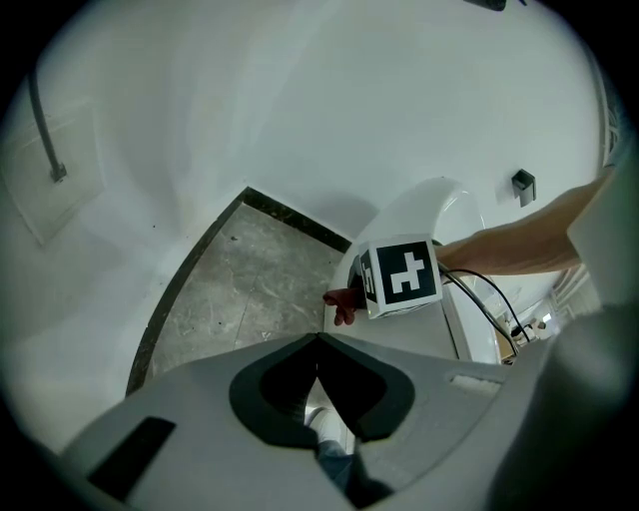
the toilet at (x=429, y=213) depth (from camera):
285 millimeters
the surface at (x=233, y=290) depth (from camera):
429 millimeters
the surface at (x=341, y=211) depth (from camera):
693 millimeters
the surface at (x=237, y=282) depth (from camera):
451 millimeters
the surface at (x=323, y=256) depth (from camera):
773 millimeters
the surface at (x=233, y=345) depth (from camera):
342 millimeters
